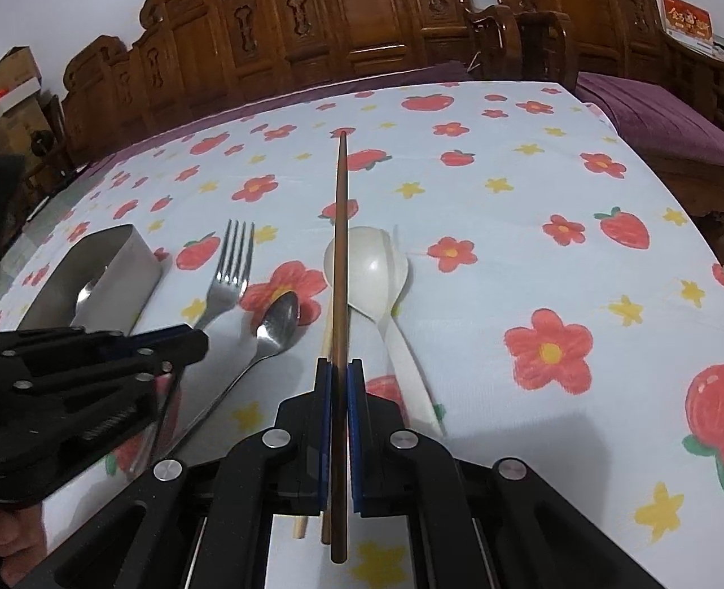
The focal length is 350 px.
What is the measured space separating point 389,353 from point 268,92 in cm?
126.8

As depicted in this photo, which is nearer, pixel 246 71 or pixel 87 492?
pixel 87 492

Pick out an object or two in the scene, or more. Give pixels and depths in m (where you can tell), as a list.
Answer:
- dark brown chopstick (341, 243): 0.151 m
- fork (228, 271)

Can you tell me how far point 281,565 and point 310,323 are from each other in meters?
0.148

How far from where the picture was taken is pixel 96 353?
0.440 ft

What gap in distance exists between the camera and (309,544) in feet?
0.432

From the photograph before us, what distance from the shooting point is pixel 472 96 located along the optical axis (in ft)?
1.468

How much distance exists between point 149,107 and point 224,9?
58.5 centimetres

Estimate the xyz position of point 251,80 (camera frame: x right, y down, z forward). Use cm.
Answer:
(-40.9, -81.8, 109.7)

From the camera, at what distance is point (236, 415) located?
0.608 feet

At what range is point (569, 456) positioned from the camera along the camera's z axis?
0.134 m

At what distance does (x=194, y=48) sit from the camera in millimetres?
1033

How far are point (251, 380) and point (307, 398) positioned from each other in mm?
115

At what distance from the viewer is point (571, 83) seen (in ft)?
1.703

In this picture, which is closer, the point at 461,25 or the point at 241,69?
the point at 461,25

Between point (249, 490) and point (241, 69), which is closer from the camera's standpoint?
point (249, 490)

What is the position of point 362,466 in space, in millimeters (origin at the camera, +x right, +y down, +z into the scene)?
(0, 40, 74)

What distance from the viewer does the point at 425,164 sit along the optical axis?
0.328 metres
